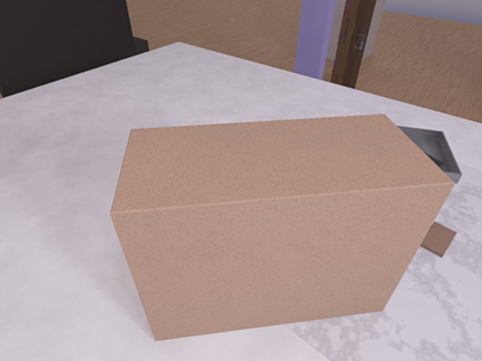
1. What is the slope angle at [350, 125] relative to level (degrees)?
Roughly 0 deg.
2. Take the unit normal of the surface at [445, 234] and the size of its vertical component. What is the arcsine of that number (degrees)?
Roughly 90 deg.
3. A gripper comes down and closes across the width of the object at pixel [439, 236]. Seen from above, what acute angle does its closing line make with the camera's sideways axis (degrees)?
Roughly 44 deg.
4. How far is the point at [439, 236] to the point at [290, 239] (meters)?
Roughly 0.28 metres.
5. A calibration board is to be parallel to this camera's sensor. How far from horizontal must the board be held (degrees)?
Roughly 51 deg.
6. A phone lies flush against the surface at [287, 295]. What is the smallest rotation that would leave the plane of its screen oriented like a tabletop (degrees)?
Roughly 90 deg.
